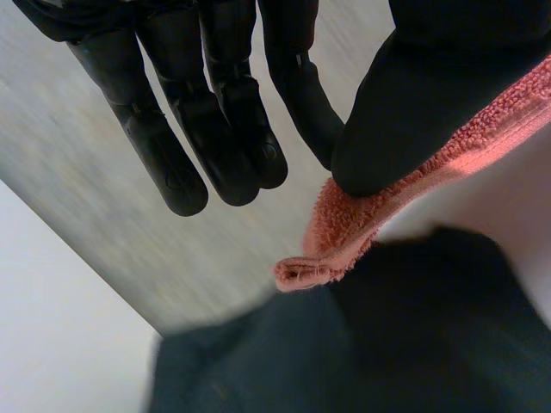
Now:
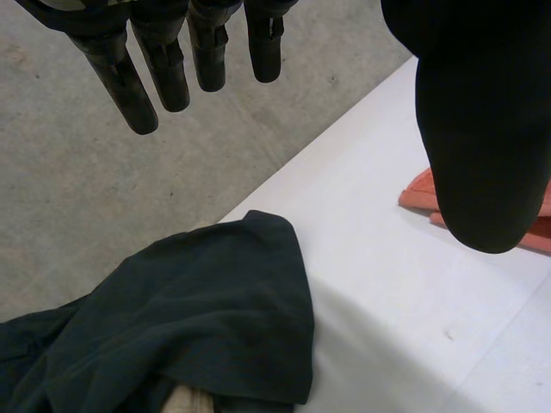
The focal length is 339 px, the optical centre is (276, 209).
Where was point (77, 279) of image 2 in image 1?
[225, 287]
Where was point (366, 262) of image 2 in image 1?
out of view
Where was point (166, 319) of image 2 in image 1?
[380, 369]
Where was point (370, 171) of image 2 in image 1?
out of view
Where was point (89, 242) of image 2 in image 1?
[236, 250]
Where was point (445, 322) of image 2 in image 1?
out of view
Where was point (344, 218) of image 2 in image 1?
out of view
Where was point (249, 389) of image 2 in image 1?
out of view
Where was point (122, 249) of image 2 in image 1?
[266, 259]
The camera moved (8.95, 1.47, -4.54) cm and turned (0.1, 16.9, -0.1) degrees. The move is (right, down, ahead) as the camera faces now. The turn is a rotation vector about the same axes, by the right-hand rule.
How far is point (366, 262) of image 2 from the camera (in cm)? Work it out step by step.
Match in image 1: out of view, so can't triangulate
Estimated depth ≈ 30.5 cm
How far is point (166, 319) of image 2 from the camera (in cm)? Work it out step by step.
Match in image 1: (380, 369)
Lens distortion: small
With the camera's turn undone = (380, 369) rotated by (-0.1, -16.9, 0.1) degrees = (277, 363)
Shift in x = 277 - 166 = 111 px
Pixels from centre = 277 - 276 = 1 px
Depth = (focal length * move right - pixels from centre * move ahead) / shift = (339 * 8.95 - 1 * (-4.54)) / 111 = (3034.05 - (-4.54)) / 111 = 3038.59 / 111 = 27.4 cm
